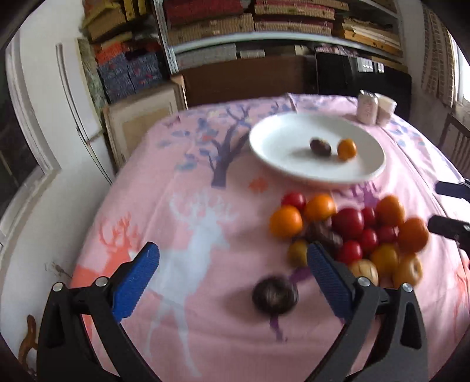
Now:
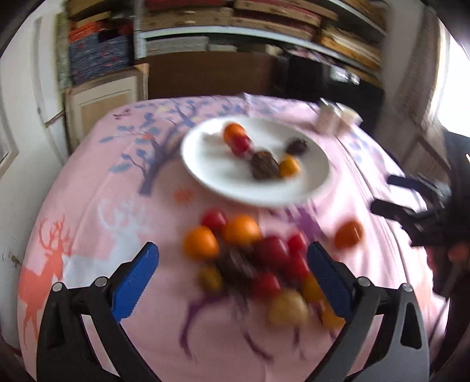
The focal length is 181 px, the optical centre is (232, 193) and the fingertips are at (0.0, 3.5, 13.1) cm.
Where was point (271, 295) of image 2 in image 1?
[353, 262]
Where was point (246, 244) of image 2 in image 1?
[327, 218]
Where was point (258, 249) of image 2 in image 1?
[337, 222]
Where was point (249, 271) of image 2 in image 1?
[338, 240]
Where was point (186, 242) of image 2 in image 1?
[272, 223]
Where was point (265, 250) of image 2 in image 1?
[345, 221]
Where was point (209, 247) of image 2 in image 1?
[297, 223]
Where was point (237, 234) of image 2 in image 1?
[319, 209]
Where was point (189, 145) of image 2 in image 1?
[255, 139]
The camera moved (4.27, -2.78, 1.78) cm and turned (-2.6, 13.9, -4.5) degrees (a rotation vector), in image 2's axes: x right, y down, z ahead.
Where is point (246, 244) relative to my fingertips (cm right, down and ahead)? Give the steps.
In image 1: (327, 218)
Lens distortion: significant, but it mostly cancels in the depth
With the camera's turn undone = (327, 218) rotated by (2.6, -13.9, 4.5) degrees = (274, 213)
Parallax in y = 213 − 244 = -31 px
Pixels from centre = 213 − 193 = 20 px
Depth = (focal length × move down − pixels from centre × move ahead) ÷ parallax = (181 × (-2.78) − 20 × 1.78) ÷ (-31) = (-503.18 − 35.6) ÷ (-31) = -538.78 ÷ (-31) = 17.4 cm
Right of the camera = (x − centre x) × depth ÷ focal length = (246 − 232) × 17.4 ÷ 181 = 1.3 cm
Down from the camera = (y − centre y) × depth ÷ focal length = (244 − 193) × 17.4 ÷ 181 = 4.9 cm
From the fingertips = (right, down, depth) − fingertips = (1.3, 4.9, 17.4) − (0.0, 3.5, 13.1) = (1.3, 1.4, 4.3) cm
Would the fingertips close on that exact spot? no
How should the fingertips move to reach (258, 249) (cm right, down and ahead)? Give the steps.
In image 1: (337, 222)
Lens distortion: significant, but it mostly cancels in the depth
With the camera's turn undone = (337, 222) rotated by (2.6, -13.9, 4.5) degrees = (282, 217)
Parallax in y = 217 − 249 = -32 px
Pixels from centre = 217 − 193 = 24 px
Depth = (focal length × move down − pixels from centre × move ahead) ÷ parallax = (181 × (-2.78) − 24 × 1.78) ÷ (-32) = (-503.18 − 42.72) ÷ (-32) = -545.9 ÷ (-32) = 17.1 cm
Right of the camera ≈ 2.5 cm
Down from the camera ≈ 5.5 cm
From the fingertips = (right, down, depth) − fingertips = (2.5, 5.5, 17.1) − (0.0, 3.5, 13.1) = (2.5, 2.0, 4.0) cm
Would the fingertips close on that exact spot? no
